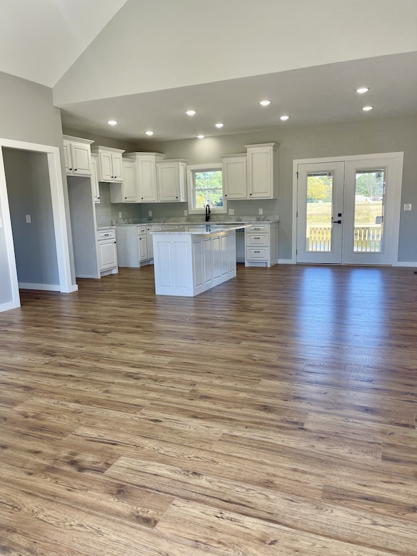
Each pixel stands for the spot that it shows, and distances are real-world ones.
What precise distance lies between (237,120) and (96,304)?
4.29m

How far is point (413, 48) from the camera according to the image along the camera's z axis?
4.13 meters

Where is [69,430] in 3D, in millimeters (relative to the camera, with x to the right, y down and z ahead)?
(-804, 881, 2312)

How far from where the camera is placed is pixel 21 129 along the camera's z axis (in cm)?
540

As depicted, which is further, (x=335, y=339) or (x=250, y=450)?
(x=335, y=339)

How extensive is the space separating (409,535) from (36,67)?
614 centimetres

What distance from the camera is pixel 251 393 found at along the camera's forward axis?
2713 millimetres

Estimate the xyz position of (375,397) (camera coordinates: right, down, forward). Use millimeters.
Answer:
(1083, 777, 2594)

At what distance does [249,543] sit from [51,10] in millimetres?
5629

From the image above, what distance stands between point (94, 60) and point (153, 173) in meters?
3.75

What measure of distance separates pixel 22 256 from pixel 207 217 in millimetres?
4122

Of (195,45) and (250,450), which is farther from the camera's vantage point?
(195,45)

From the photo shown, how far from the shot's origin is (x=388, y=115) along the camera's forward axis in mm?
7215

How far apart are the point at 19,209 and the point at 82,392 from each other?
4.64m

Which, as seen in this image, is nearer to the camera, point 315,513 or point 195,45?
point 315,513

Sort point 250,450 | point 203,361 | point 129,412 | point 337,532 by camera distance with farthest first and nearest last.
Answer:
point 203,361 > point 129,412 > point 250,450 > point 337,532

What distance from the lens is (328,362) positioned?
126 inches

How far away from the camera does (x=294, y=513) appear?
1.64 meters

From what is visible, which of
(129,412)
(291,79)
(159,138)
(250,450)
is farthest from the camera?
(159,138)

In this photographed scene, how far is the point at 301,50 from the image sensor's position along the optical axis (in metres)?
4.50

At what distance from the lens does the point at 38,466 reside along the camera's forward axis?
1986 mm

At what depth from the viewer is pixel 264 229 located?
26.7ft

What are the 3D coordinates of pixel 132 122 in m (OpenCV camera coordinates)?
(-1.36, -2.79, 7.16)
